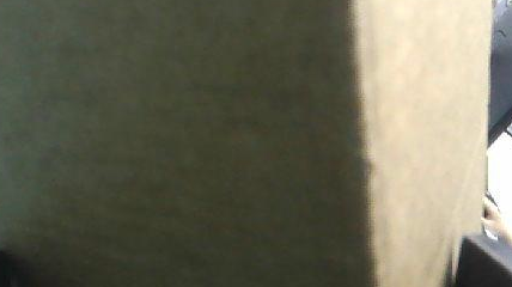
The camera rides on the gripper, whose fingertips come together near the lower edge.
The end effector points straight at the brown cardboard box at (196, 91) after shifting 1 cm left and 5 cm up.
